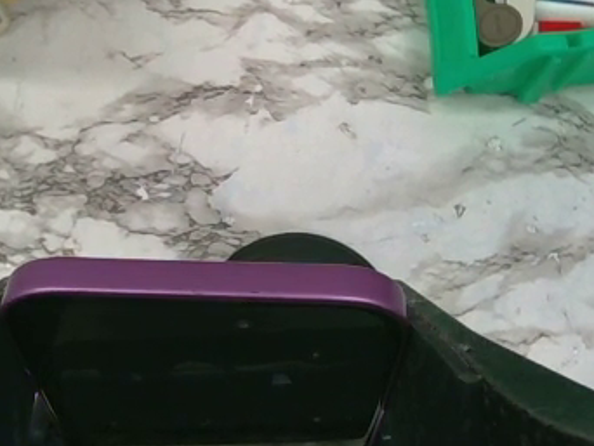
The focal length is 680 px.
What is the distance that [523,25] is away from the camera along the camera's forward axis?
15.22 inches

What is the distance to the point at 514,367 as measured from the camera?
0.097 metres

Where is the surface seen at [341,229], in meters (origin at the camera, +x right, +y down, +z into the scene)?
(0.025, 0.004, 0.399)

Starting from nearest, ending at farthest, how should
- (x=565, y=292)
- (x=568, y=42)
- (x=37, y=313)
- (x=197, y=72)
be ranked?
(x=37, y=313)
(x=568, y=42)
(x=565, y=292)
(x=197, y=72)

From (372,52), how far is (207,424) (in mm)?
320

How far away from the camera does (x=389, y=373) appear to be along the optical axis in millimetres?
131

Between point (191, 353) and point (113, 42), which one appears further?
point (113, 42)

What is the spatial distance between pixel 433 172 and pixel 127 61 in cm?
20.0

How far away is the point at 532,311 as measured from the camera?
1.281 ft

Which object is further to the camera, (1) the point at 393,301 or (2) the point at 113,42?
(2) the point at 113,42

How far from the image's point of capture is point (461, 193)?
0.403m

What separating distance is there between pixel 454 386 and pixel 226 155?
1.062 ft

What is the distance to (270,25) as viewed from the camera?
1.391 feet

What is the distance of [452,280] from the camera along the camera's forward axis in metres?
0.394

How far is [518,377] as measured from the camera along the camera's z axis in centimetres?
9.2

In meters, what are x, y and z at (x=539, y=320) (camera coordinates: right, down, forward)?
(0.133, 0.054, 0.390)

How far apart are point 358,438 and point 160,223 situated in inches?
10.72

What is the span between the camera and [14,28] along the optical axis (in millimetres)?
424

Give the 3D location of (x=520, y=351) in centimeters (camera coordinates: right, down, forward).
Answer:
(12.1, 7.0, 38.7)

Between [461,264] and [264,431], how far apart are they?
26.9cm

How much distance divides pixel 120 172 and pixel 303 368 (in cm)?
30.3

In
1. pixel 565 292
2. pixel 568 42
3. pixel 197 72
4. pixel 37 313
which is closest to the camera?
pixel 37 313

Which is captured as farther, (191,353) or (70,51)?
(70,51)
